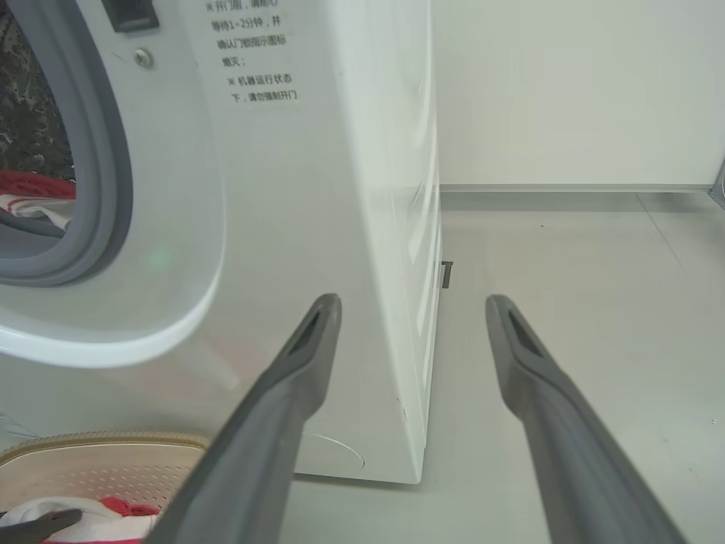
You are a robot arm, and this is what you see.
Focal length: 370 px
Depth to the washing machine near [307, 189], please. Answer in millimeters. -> 188 mm.
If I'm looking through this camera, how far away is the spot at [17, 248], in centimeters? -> 31.6 cm.
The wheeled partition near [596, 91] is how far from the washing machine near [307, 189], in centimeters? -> 68.1 cm.
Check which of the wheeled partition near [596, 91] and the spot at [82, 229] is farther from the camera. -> The wheeled partition near [596, 91].
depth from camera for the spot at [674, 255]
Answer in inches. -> 25.7 in.
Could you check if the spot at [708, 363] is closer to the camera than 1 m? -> Yep.
